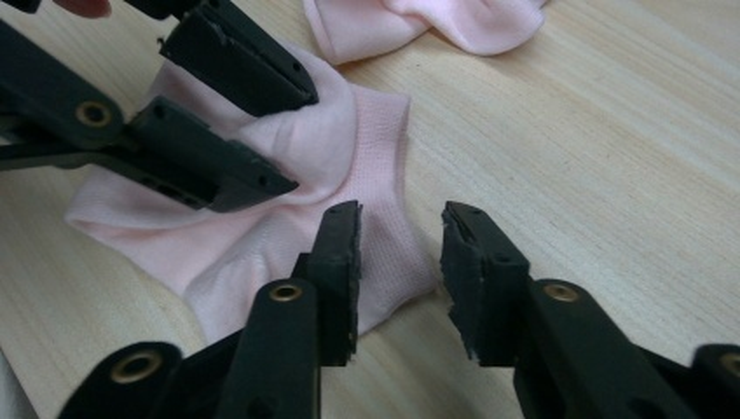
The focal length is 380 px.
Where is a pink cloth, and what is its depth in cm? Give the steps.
Location: (363, 28)
Opposite edges: (315, 32), (534, 32)
Size in pixels = 534 - 315 = 219 px
Real size: about 7.5 cm
Depth = focal length * real size / size in pixels = 380 * 7.5 / 219 = 13.0 cm
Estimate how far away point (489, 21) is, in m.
0.13
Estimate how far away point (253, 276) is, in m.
0.10
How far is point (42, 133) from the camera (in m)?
0.07
